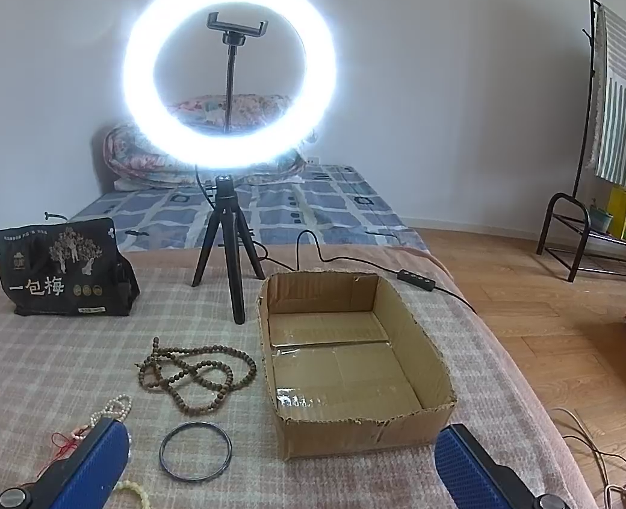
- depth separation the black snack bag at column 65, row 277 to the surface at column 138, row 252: 23.0 centimeters
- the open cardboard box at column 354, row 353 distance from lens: 44.6 centimeters
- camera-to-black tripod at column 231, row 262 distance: 51.5 centimeters
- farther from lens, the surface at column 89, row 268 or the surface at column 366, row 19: the surface at column 366, row 19
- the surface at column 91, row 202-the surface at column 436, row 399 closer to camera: the surface at column 436, row 399
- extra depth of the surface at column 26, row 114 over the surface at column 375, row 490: 43.0 centimeters
